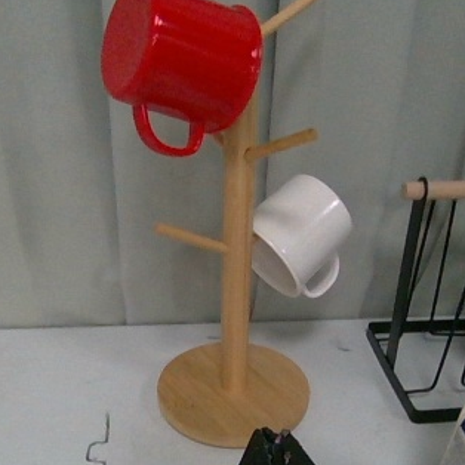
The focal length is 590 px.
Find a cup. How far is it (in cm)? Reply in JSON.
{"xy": [301, 222], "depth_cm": 41.8}
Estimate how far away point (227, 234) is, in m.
0.408
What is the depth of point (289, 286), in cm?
44.8
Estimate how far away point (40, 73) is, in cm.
42.4
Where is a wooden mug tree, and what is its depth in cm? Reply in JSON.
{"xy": [228, 388], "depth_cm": 47.9}
